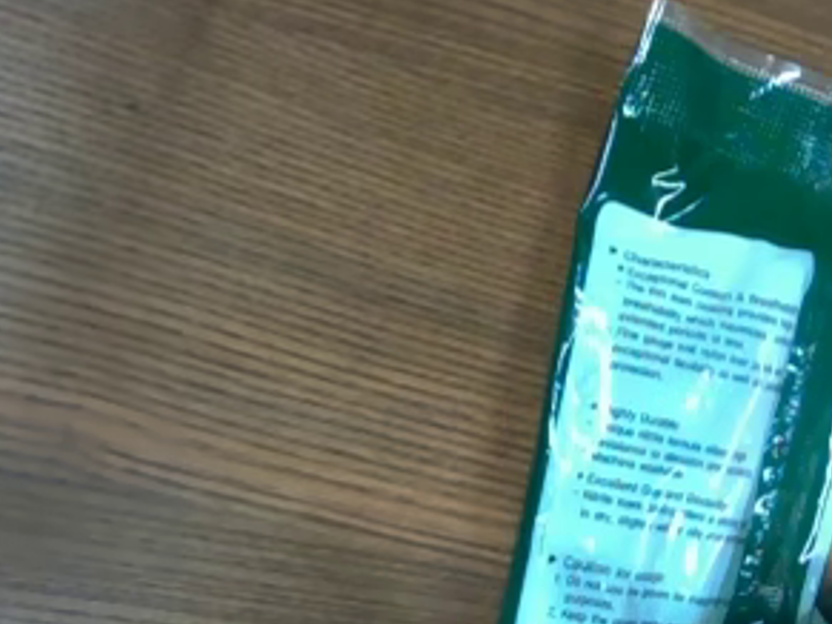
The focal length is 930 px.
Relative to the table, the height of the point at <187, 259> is 0.00 meters.
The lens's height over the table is 0.20 meters.
